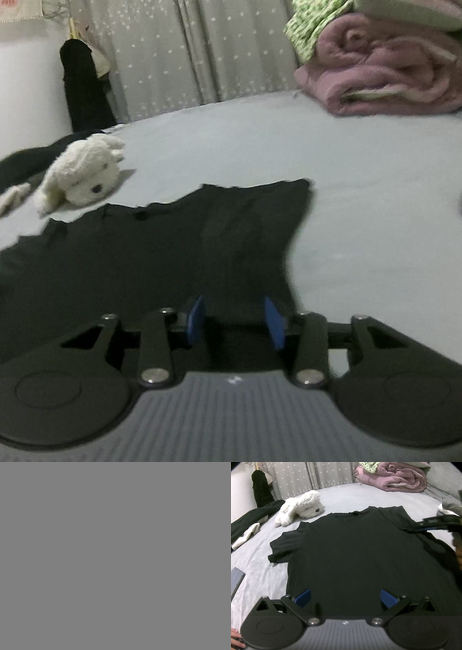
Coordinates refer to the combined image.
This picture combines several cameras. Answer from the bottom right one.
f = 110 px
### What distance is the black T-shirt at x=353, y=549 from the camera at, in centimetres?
approximately 24.2 cm

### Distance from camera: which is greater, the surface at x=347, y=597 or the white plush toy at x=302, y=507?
the white plush toy at x=302, y=507

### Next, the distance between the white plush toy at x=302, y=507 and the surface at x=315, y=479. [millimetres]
approximately 1932 mm

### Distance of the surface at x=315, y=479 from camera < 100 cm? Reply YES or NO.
NO

